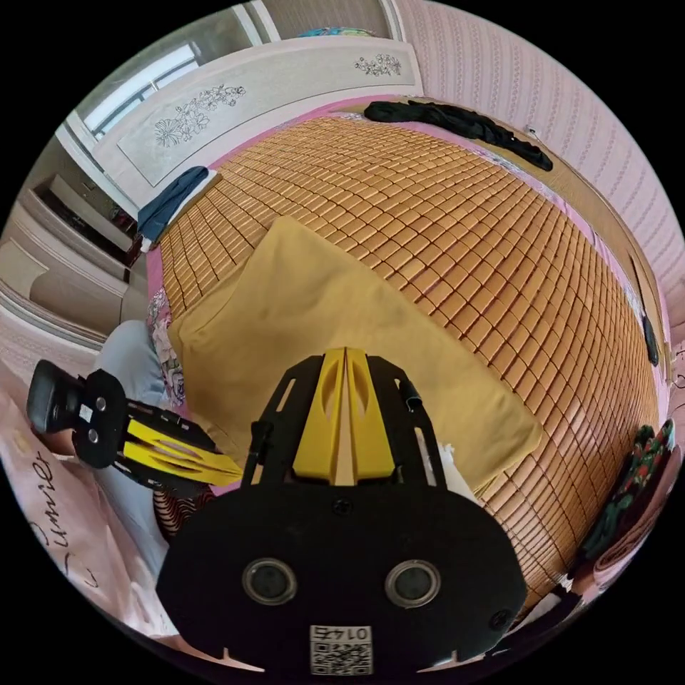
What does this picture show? A fisheye view of a bedroom shows black grippers with yellow fingers over a mustard-coloured cloth laid on a tiled mat on a bed.
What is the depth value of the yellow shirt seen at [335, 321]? The yellow shirt seen at [335, 321] has a depth from the camera of 0.217 meters.
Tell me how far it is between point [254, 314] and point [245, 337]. In the real scene, point [254, 314] and point [245, 337] are separated by 0.032 meters, point to point.
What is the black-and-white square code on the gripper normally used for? It is normally scanned to read stored information, such as an identifier.
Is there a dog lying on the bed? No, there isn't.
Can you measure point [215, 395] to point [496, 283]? The straight-line distance between point [215, 395] and point [496, 283] is 0.380 meters.
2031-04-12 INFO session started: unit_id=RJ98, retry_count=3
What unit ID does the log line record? The log line records the unit ID RJ98.
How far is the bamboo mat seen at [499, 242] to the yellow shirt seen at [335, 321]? The straight-line distance between the bamboo mat seen at [499, 242] and the yellow shirt seen at [335, 321] is 0.271 meters.
